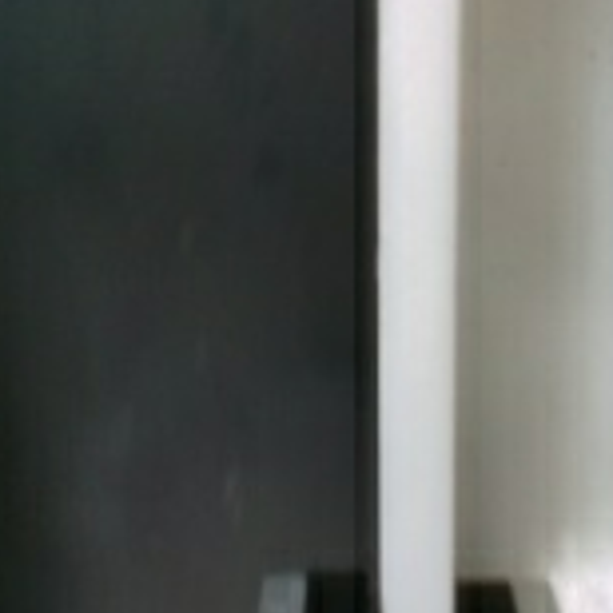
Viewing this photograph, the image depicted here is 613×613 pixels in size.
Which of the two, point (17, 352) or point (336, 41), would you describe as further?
point (17, 352)

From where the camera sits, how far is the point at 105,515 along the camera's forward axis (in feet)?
0.421

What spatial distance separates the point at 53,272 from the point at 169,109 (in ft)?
0.098

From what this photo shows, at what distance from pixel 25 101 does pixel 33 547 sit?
0.050 metres

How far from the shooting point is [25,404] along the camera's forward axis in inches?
5.09

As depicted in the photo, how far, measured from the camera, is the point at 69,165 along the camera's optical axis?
0.398 feet

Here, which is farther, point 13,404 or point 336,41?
point 13,404

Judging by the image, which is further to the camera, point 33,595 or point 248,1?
point 33,595

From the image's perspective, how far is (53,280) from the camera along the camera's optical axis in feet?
0.410

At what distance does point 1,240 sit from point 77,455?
2.7 centimetres

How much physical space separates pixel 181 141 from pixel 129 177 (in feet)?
0.036

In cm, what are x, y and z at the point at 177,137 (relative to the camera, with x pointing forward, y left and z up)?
(11.6, 2.3, 1.7)

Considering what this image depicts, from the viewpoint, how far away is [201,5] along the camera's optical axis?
0.368 ft

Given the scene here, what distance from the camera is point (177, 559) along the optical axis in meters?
0.126

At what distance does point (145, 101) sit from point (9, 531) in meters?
0.058

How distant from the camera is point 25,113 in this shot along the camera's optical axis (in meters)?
0.122

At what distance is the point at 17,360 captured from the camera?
0.422 feet

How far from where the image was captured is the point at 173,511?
125 mm

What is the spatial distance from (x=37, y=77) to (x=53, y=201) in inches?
0.51

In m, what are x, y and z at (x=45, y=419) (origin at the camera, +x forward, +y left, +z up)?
(0.129, 0.051, -0.012)

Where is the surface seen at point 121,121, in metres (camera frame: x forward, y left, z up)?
(0.118, 0.034, 0.019)
